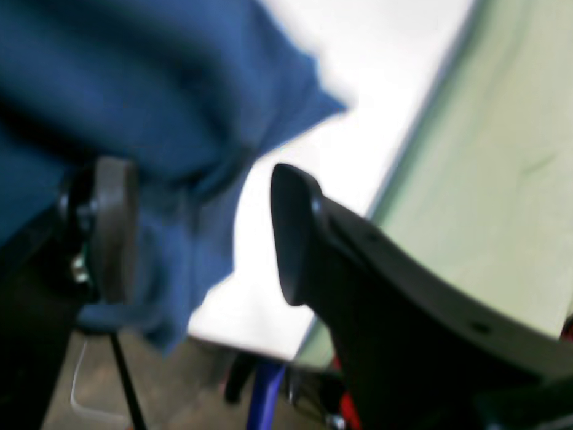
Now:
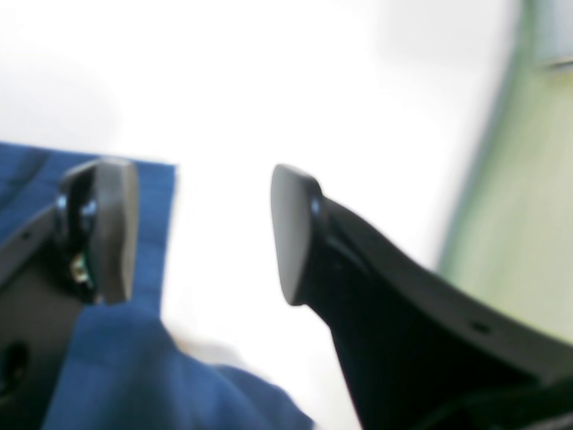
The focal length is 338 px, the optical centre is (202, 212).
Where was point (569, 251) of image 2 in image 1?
out of view
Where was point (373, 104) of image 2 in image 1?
out of view
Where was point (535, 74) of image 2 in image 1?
out of view
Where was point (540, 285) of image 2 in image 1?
[560, 95]
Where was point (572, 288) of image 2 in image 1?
out of view
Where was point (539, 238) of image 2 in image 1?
[571, 43]
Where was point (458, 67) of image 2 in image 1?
out of view
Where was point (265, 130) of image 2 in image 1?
out of view
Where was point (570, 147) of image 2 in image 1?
out of view
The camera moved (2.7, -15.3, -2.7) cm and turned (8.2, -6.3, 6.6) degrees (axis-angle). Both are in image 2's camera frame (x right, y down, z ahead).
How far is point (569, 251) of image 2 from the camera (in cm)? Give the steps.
In image 1: out of view, so can't triangulate
Depth by eye ≈ 28.4 cm
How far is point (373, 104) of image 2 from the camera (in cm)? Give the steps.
In image 1: out of view, so can't triangulate
Depth by eye ≈ 22.9 cm
